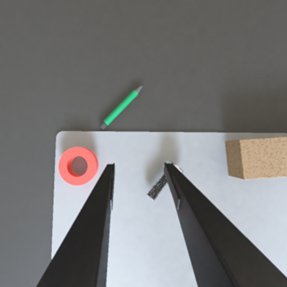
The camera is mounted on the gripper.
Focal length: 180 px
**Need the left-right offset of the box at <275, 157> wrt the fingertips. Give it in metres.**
Best guess: 0.19 metres right.

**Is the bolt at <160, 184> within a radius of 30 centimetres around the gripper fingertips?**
yes

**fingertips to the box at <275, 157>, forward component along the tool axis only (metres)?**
About 0.10 metres along the axis.

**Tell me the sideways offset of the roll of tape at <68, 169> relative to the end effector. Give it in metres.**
Just about 0.10 metres left.

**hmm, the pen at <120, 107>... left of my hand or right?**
Left, as far as I can tell.

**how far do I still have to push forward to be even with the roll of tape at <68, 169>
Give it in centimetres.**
About 13 centimetres.

